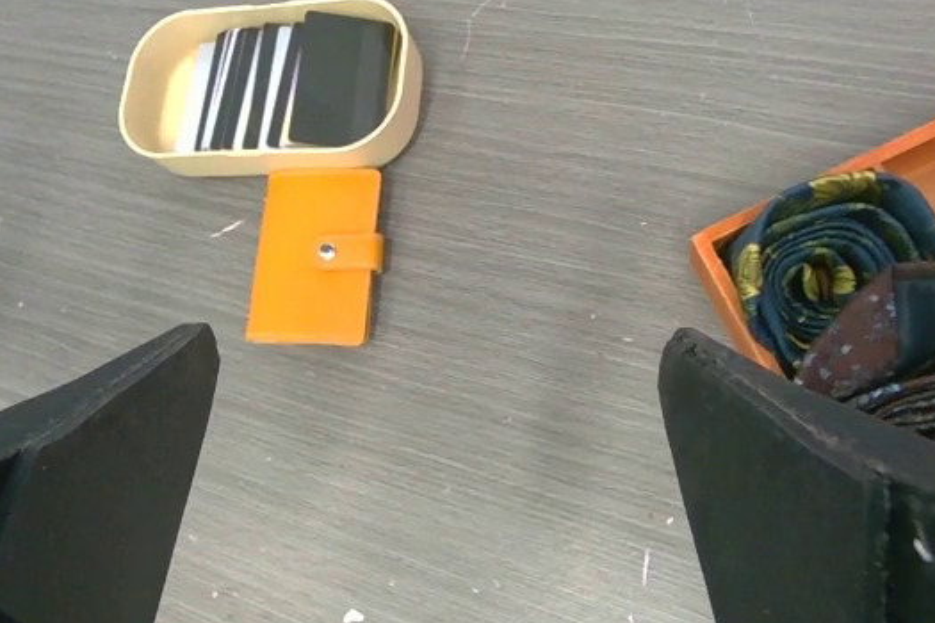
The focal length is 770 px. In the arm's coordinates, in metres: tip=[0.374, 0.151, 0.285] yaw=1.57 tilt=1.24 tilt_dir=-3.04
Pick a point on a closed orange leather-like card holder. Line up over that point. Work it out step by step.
Closed orange leather-like card holder: at (317, 257)
Where the gripper would land: (583, 460)
Gap right in the picture ≈ -0.141 m
Gap up in the picture ≈ 0.114 m
Picture right, in the arm's axes = (cos(yaw), sin(yaw)) = (cos(1.57), sin(1.57)) = (0.001, 1.000)
Picture up, in the arm's axes = (-sin(yaw), cos(yaw)) = (-1.000, 0.001)
Move = gap right × picture right + gap up × picture up = -0.141 × (0.001, 1.000) + 0.114 × (-1.000, 0.001) = (-0.114, -0.141) m
Target = tip + move = (0.374, 0.151) + (-0.114, -0.141) = (0.260, 0.010) m
Length of the move = √((-0.114)² + (-0.141)²) = 0.181 m
Already lined up (within 0.02 m)? 0.181 ≥ 0.02, so no
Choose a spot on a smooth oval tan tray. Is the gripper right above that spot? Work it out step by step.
Smooth oval tan tray: at (271, 157)
Where the gripper would land: (583, 460)
Gap right in the picture ≈ -0.165 m
Gap up in the picture ≈ 0.170 m
Picture right, in the arm's axes = (cos(yaw), sin(yaw)) = (cos(1.57), sin(1.57)) = (0.001, 1.000)
Picture up, in the arm's axes = (-sin(yaw), cos(yaw)) = (-1.000, 0.001)
Move = gap right × picture right + gap up × picture up = -0.165 × (0.001, 1.000) + 0.170 × (-1.000, 0.001) = (-0.170, -0.165) m
Target = tip + move = (0.374, 0.151) + (-0.170, -0.165) = (0.204, -0.014) m
Length of the move = √((-0.170)² + (-0.165)²) = 0.237 m
Lined up (within 0.02 m)? 0.237 ≥ 0.02, so no
